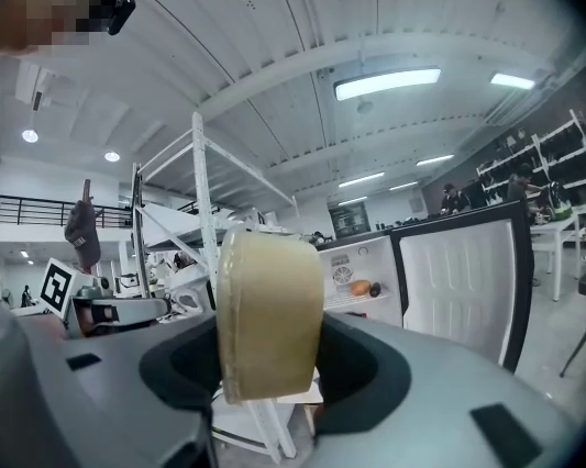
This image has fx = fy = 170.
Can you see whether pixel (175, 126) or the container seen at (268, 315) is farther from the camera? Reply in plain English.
Measured from the camera, the farther of pixel (175, 126) and the container seen at (268, 315) is pixel (175, 126).
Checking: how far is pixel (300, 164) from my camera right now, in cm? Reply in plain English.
Measured from the camera, pixel (300, 164) is 307.4cm away.
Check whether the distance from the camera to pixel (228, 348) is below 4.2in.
yes
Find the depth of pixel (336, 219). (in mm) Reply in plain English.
The estimated depth of pixel (336, 219) from the camera is 5052mm.
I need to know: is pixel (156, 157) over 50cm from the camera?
yes
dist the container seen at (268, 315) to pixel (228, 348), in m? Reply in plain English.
Taking depth into account, the container seen at (268, 315) and pixel (228, 348) are 0.024m apart.
